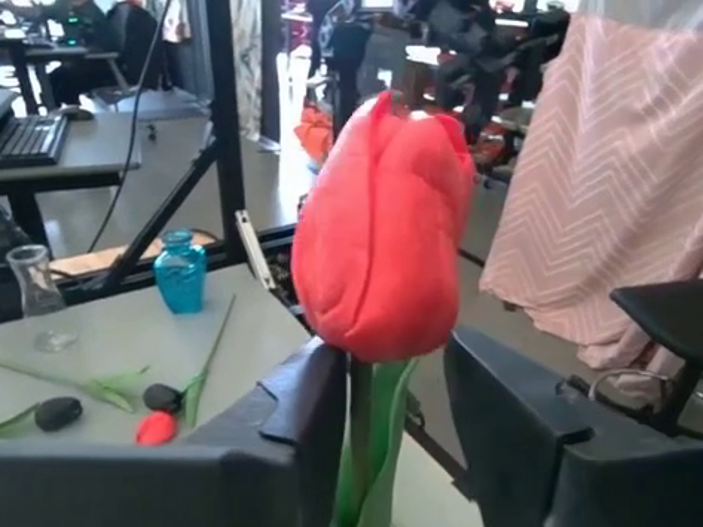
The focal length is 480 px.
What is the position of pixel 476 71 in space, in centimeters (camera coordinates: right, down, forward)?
(15.2, -23.3, 58.6)

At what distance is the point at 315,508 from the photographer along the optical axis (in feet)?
0.233

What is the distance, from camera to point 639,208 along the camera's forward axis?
1726 millimetres

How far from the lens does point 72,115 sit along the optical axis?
1500 millimetres

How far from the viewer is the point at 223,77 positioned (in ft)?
2.441

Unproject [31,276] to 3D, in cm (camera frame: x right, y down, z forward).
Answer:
(-41.3, 1.7, 62.2)

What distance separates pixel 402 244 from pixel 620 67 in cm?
203.2

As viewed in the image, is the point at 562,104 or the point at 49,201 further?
the point at 49,201

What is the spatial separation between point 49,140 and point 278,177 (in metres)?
2.608

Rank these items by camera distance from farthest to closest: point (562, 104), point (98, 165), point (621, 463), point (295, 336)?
point (562, 104), point (98, 165), point (295, 336), point (621, 463)

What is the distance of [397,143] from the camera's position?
0.094 metres

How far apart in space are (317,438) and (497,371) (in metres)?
0.032

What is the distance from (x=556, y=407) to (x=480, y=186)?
12.484ft

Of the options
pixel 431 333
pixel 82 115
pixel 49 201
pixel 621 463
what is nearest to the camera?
pixel 621 463

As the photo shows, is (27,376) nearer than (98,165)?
Yes

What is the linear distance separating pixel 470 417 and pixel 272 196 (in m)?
3.431

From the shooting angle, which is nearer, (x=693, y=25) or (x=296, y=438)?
(x=296, y=438)

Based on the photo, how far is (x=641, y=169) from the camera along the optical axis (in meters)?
1.698

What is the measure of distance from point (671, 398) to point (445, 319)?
175.7 cm

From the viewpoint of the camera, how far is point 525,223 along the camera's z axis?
7.258 ft

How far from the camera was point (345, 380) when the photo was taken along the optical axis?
91 millimetres

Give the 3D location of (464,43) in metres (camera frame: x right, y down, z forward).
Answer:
(0.139, -0.270, 0.590)

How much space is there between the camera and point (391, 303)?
8.7cm
